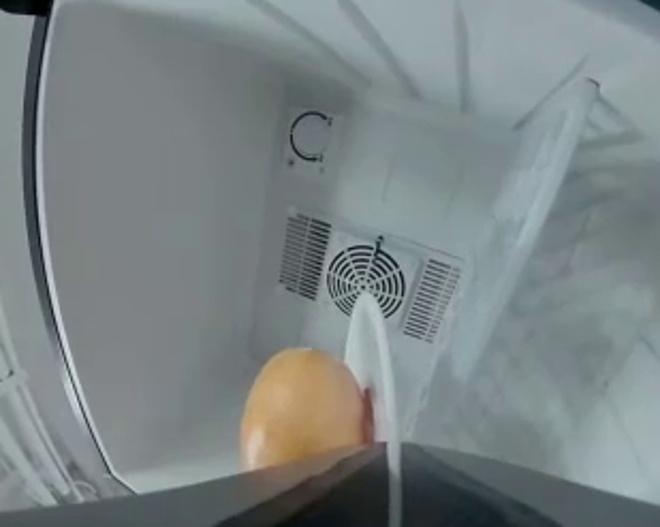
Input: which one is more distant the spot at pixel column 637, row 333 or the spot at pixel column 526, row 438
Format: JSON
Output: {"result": "spot at pixel column 526, row 438"}
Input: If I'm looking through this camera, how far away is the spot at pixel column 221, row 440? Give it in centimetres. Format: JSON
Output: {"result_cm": 31.1}
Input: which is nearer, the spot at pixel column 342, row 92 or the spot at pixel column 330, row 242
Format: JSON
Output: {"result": "spot at pixel column 342, row 92"}
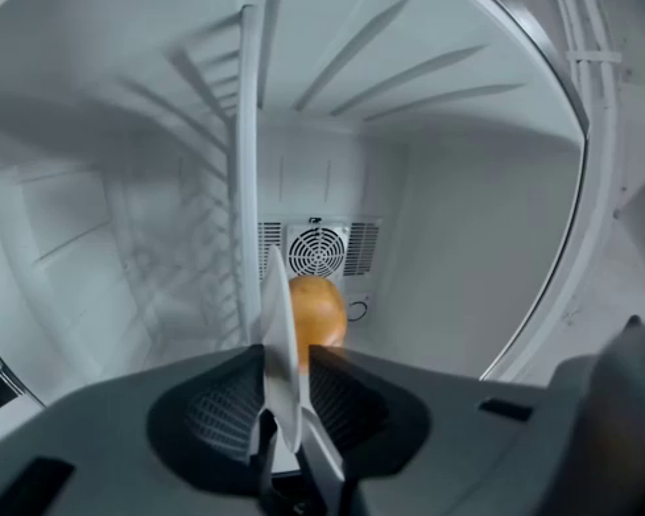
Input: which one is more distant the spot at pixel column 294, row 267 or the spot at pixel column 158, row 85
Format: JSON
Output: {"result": "spot at pixel column 294, row 267"}
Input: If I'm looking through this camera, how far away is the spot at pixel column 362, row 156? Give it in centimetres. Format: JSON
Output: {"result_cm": 24.1}
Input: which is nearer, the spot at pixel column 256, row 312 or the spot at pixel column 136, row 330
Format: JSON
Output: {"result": "spot at pixel column 256, row 312"}
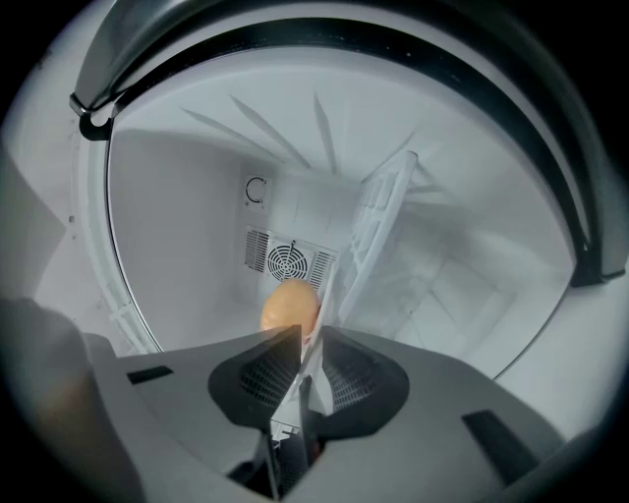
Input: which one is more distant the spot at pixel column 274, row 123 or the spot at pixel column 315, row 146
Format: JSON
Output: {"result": "spot at pixel column 315, row 146"}
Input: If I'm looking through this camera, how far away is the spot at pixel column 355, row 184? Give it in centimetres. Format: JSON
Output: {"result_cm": 20.2}
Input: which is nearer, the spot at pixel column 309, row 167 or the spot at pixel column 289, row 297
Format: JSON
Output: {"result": "spot at pixel column 289, row 297"}
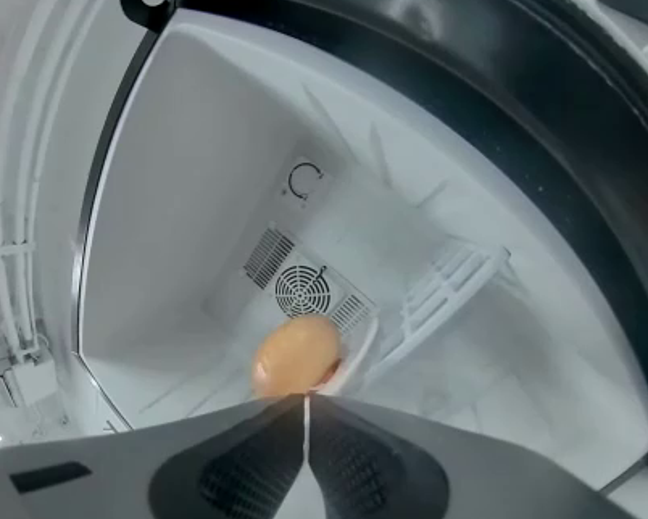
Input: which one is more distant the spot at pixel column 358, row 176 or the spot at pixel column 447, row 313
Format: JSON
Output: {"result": "spot at pixel column 358, row 176"}
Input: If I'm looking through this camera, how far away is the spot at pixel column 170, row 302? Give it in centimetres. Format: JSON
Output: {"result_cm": 31.1}
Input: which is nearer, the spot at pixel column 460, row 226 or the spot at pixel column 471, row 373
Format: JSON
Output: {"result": "spot at pixel column 460, row 226"}
